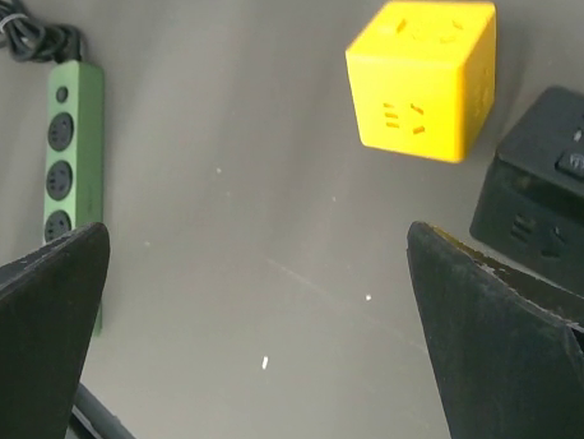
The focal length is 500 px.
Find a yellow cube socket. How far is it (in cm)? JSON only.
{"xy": [423, 78], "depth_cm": 23.4}
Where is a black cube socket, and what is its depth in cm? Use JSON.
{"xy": [576, 186], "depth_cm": 19.0}
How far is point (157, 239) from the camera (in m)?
0.414
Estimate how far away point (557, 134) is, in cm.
20.9
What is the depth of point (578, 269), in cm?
20.8
